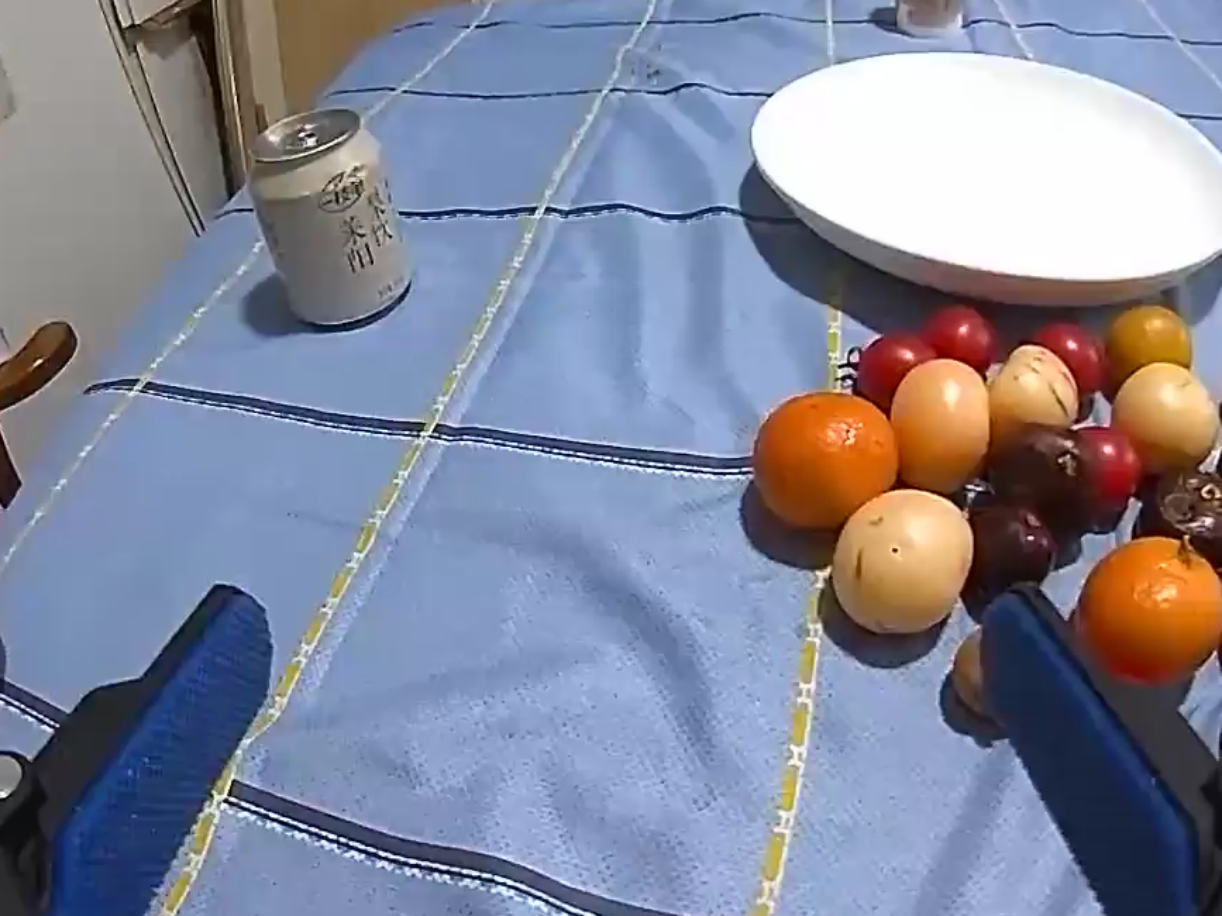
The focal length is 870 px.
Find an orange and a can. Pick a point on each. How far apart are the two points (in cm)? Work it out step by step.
Orange: at (828, 458), depth ≈ 25.6 cm
Can: at (319, 165), depth ≈ 35.5 cm
Offset in the image plane ≈ 22.5 cm
Depth offset = 35.5 - 25.6 = 9.9 cm
Total distance = sqrt(offset in the image plane^2 + depth offset^2) = sqrt(22.5^2 + 9.9^2) = 24.6 cm
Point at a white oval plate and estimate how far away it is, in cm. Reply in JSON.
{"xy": [991, 178], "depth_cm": 43.0}
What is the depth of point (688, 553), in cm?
27.7
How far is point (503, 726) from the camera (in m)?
0.232
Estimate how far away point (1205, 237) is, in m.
0.343
